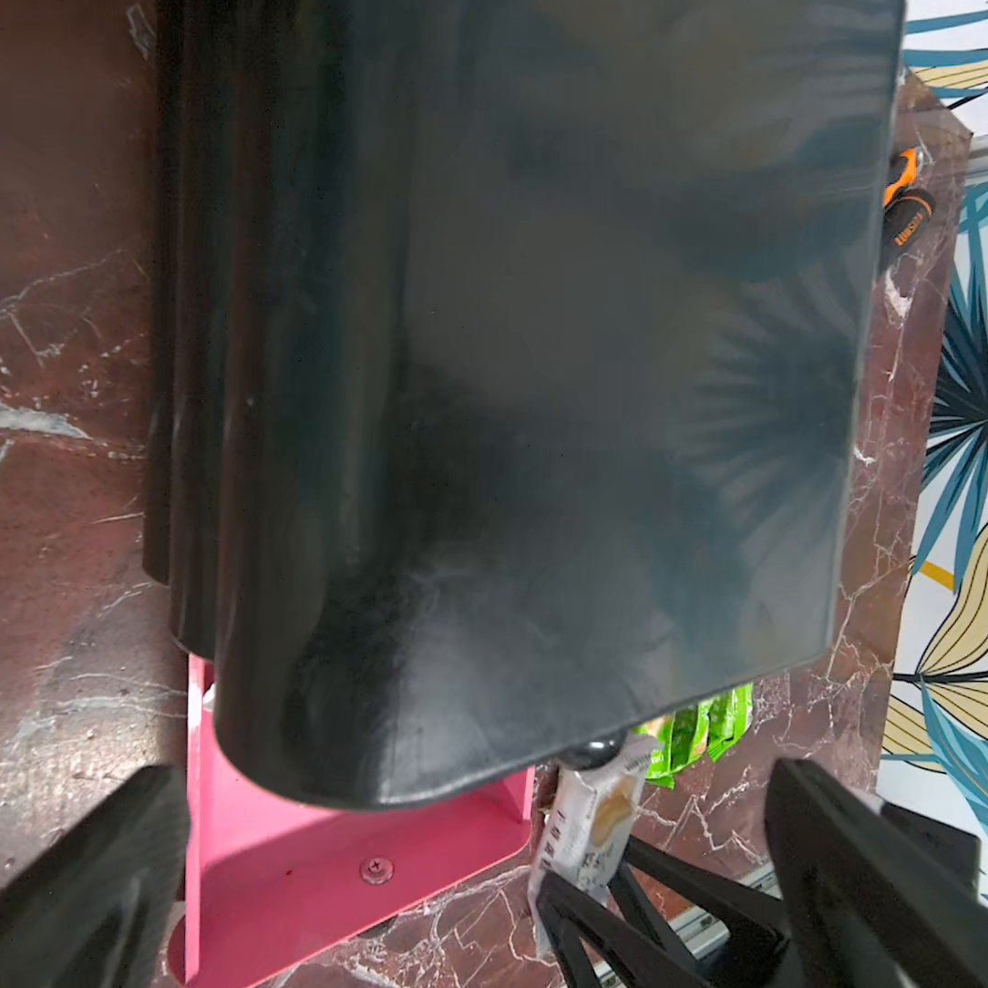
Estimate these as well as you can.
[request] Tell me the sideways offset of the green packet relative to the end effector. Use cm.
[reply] 16.7 cm right
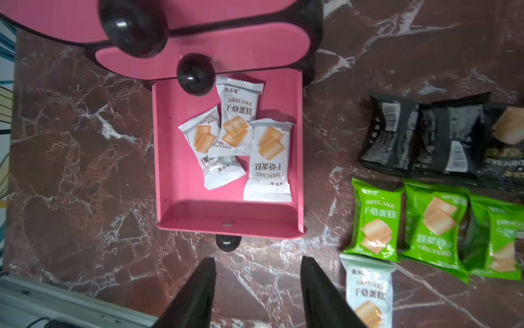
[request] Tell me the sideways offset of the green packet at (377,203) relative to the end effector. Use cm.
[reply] 12.5 cm right
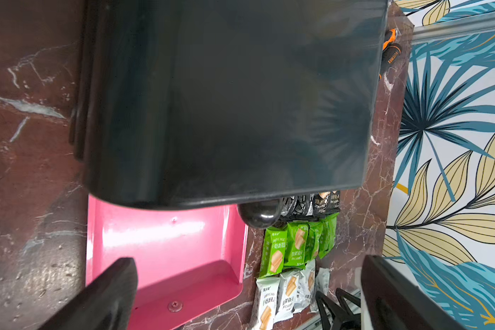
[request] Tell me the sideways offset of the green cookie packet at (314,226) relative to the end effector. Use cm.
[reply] 12.3 cm right
